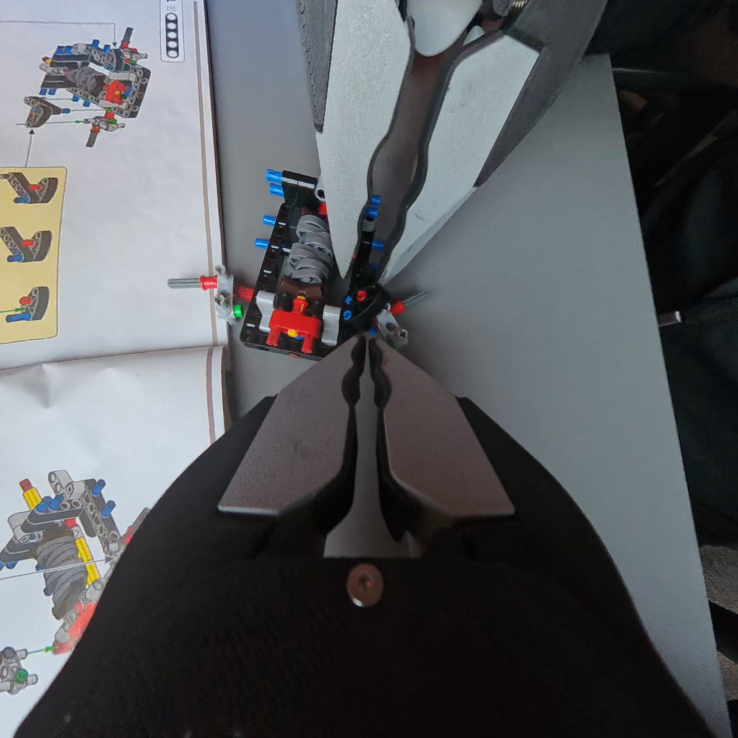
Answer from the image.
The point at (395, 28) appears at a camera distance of 9.6 cm.
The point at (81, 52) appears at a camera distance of 19.0 cm.
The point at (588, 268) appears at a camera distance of 20.2 cm.
